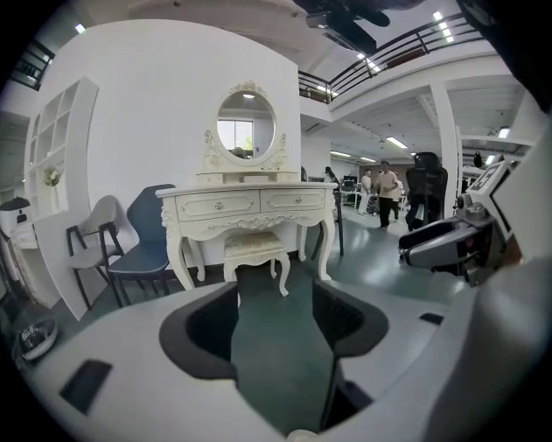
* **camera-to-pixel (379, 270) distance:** 106.4 cm.
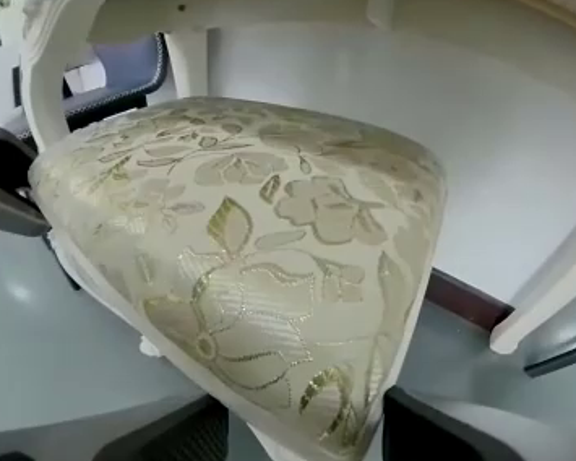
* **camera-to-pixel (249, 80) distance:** 57.4 cm.
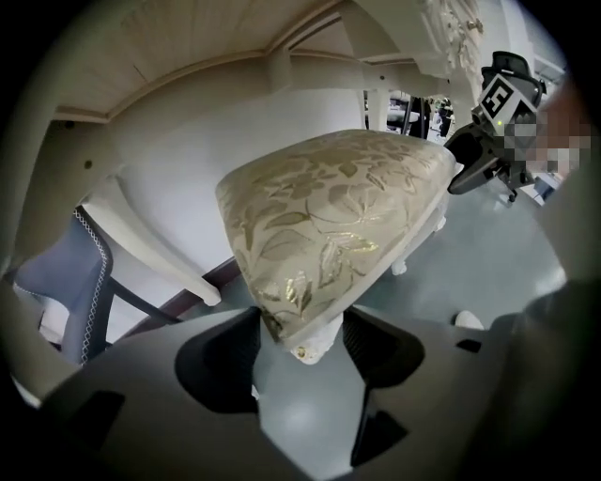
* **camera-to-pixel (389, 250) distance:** 9.5 cm.
